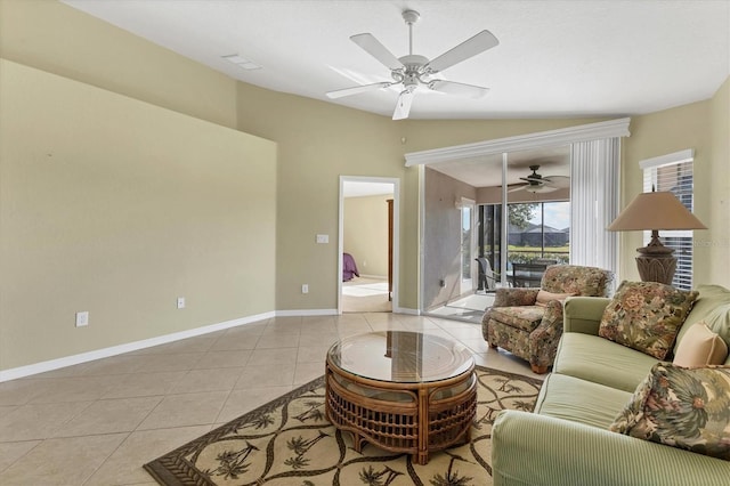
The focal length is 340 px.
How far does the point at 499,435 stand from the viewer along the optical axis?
1.00m

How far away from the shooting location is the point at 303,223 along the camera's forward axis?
5.03m

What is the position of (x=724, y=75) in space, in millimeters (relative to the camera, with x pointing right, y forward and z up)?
(3232, 3012, 1501)

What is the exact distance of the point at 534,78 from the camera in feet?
11.1

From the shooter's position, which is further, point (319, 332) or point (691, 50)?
point (319, 332)

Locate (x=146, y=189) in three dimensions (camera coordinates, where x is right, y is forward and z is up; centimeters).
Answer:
(-237, 363, 57)

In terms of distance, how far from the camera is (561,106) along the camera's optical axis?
400 cm

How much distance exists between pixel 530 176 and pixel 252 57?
155 inches

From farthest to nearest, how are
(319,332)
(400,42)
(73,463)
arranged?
(319,332) > (400,42) > (73,463)

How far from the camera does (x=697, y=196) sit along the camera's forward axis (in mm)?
3482

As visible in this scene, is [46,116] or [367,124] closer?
[46,116]

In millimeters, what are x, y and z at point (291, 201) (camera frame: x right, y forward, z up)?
(-1092, 4977, 618)

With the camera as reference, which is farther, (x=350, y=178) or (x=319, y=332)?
(x=350, y=178)

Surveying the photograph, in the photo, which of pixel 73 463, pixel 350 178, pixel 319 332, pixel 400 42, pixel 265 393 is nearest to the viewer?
pixel 73 463

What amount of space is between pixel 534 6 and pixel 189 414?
3712mm

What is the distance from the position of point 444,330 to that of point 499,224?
1.83 meters

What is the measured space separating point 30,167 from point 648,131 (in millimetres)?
6257

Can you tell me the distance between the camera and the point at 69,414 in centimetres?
224

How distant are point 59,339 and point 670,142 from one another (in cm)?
650

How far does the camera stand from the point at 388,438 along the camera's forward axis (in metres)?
1.78

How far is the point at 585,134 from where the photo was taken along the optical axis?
13.4 feet

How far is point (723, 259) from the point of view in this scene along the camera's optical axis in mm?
3105

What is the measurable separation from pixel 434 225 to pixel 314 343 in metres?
2.82
